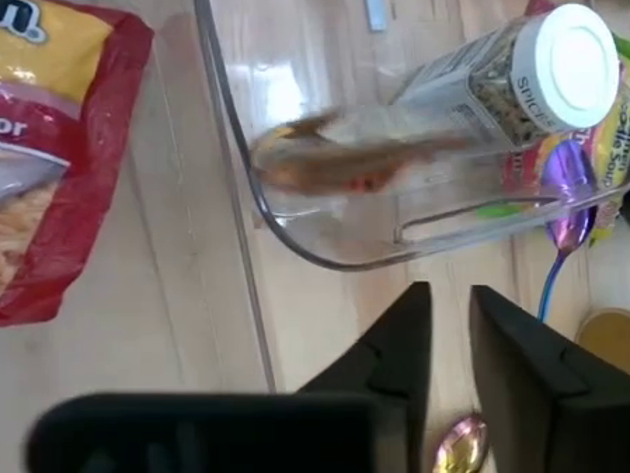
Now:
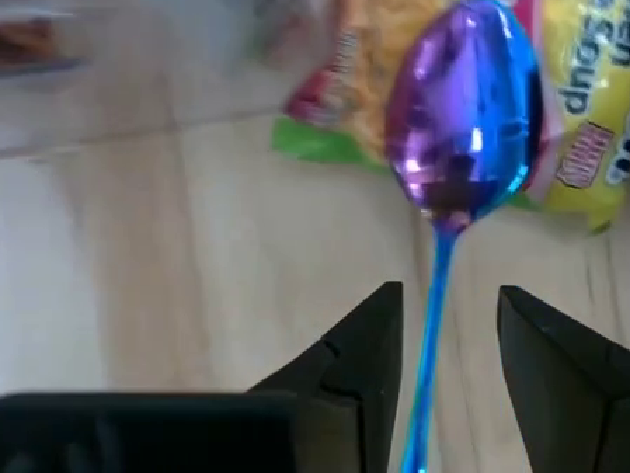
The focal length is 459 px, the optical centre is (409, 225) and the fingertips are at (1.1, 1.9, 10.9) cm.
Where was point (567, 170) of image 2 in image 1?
[600, 221]
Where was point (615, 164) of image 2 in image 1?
[614, 218]
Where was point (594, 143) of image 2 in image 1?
[610, 209]
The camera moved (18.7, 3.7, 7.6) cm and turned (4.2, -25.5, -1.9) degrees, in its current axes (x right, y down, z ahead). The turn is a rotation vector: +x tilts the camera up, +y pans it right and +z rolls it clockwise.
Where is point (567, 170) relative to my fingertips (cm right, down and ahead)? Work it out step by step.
Match in image 1: (600, 221)
Lens distortion: small
Without the rotation = (600, 221) rotated by (-4.2, 25.5, 1.9) degrees = (921, 273)
Parallax in x = 921 − 567 = 354 px
Pixels from centre = 921 − 409 = 512 px
Depth = (focal length × move right − pixels from centre × move ahead) / parallax = (459 × 18.7 − 512 × 7.6) / 354 = (8583.3 − 3891.2) / 354 = 4692.1 / 354 = 13.3 cm
Right of the camera = (x − centre x) × depth / focal length = (567 − 409) × 13.3 / 459 = 4.6 cm
Down from the camera = (y − centre y) × depth / focal length = (170 − 225) × 13.3 / 459 = -1.6 cm
From the fingertips = (right, down, depth) − fingertips = (4.6, -1.6, 13.3) − (1.1, 1.9, 10.9) = (3.5, -3.5, 2.4) cm
Between the fingers? no
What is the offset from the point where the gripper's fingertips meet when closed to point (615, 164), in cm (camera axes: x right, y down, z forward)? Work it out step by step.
Match in image 1: (614, 218)
Lens distortion: small
Without the rotation = (614, 218) rotated by (-4.2, 25.5, 1.9) degrees = (948, 270)
Parallax in x = 948 − 615 = 333 px
Pixels from centre = 948 − 409 = 539 px
Depth = (focal length × move right − pixels from centre × move ahead) / parallax = (459 × 18.7 − 539 × 7.6) / 333 = (8583.3 − 4096.4) / 333 = 4486.9 / 333 = 13.5 cm
Right of the camera = (x − centre x) × depth / focal length = (615 − 409) × 13.5 / 459 = 6.1 cm
Down from the camera = (y − centre y) × depth / focal length = (164 − 225) × 13.5 / 459 = -1.8 cm
From the fingertips = (right, down, depth) − fingertips = (6.1, -1.8, 13.5) − (1.1, 1.9, 10.9) = (5.0, -3.7, 2.6) cm
Between the fingers? no
